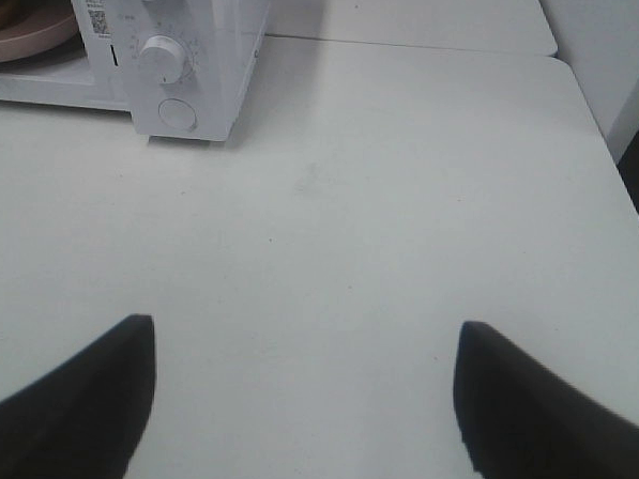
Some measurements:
> Camera distance of the microwave near (199, 44)?
about 44.6 centimeters
> what is distance between the microwave near (199, 44) and the spot at (333, 232)
about 19.6 centimeters
> How far is the spot at (51, 21) from me, looking through this camera?
about 54.1 centimeters
> What distance is the spot at (527, 336) from the camera at?
about 40.6 centimeters
> the depth at the spot at (197, 25)?
about 43.3 centimeters
> Which is nearer in depth, the spot at (425, 418) or the spot at (167, 71)?
the spot at (425, 418)
> Using depth, how far is the spot at (329, 276) from the spot at (197, 25)?
about 23.3 centimeters
